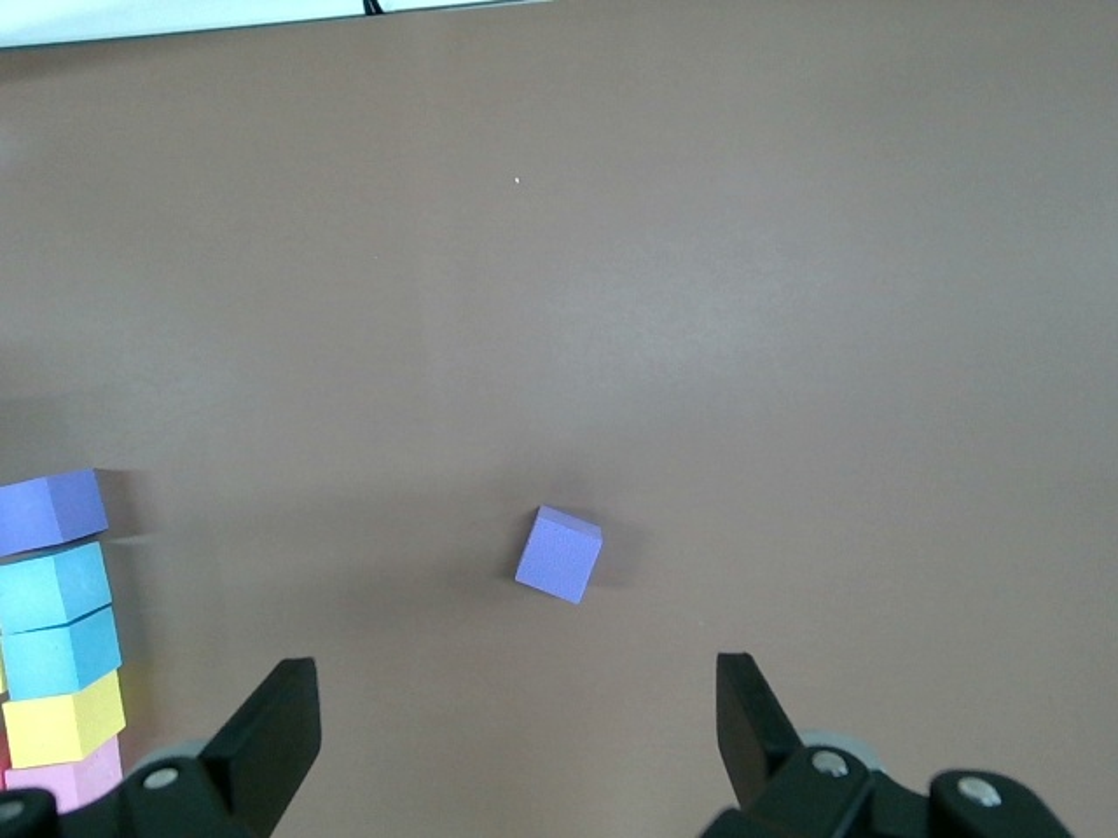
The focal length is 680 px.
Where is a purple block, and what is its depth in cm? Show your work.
Location: (565, 545)
Endpoints: (547, 591), (574, 517)
Span in pixels = sqrt((574 - 547)^2 + (591 - 517)^2) = 79 px
Actual span ≈ 6.8 cm
Distance from the camera = focal length * actual span / span in pixels = 680 * 6.8 / 79 = 58.5 cm
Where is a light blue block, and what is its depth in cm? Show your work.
Location: (53, 589)
Endpoints: (43, 556), (58, 624)
Span in pixels = sqrt((58 - 43)^2 + (624 - 556)^2) = 70 px
Actual span ≈ 6.2 cm
Distance from the camera = focal length * actual span / span in pixels = 680 * 6.2 / 70 = 60.2 cm
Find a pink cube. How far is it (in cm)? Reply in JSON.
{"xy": [75, 784], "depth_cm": 60.2}
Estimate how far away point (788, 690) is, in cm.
64.8
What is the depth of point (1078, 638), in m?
0.640
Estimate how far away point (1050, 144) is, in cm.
61.4
